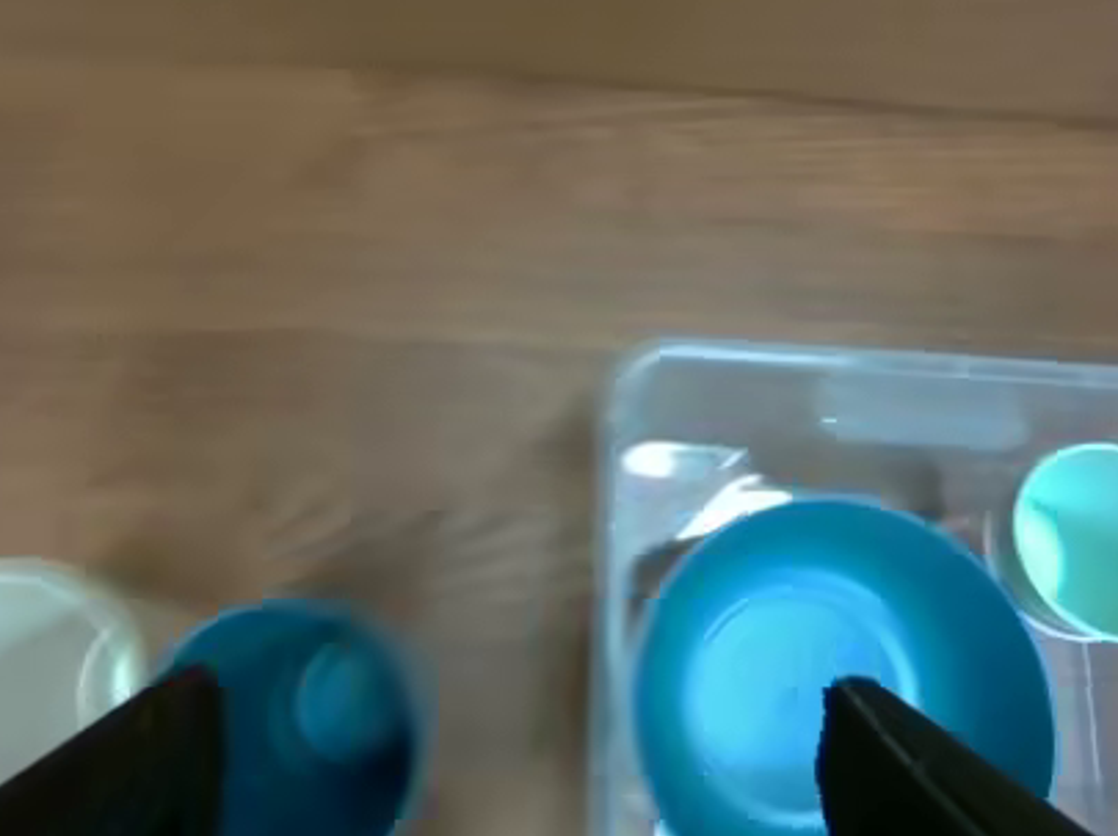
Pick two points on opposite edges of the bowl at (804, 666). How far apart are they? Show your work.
True size ≈ 16.4 cm
Edge pixels: (640, 761), (1013, 607)
Size in pixels = √((1013 − 640)² + (761 − 607)²) = 404 px
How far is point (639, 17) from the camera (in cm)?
53.5
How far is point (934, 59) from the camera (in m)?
0.529
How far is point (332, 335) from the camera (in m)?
0.485
